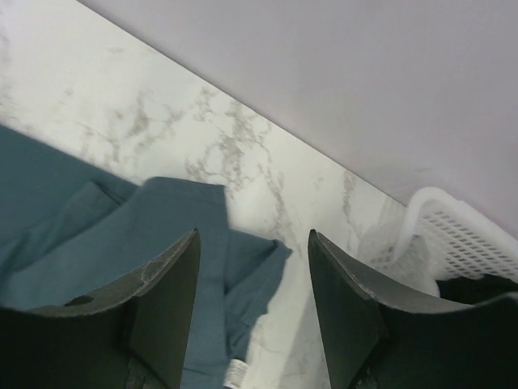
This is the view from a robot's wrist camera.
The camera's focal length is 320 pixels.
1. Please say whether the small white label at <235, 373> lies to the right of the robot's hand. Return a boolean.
False
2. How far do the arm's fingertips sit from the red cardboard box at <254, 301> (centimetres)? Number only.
No red cardboard box in view.
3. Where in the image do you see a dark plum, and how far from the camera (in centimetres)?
Not in this picture.
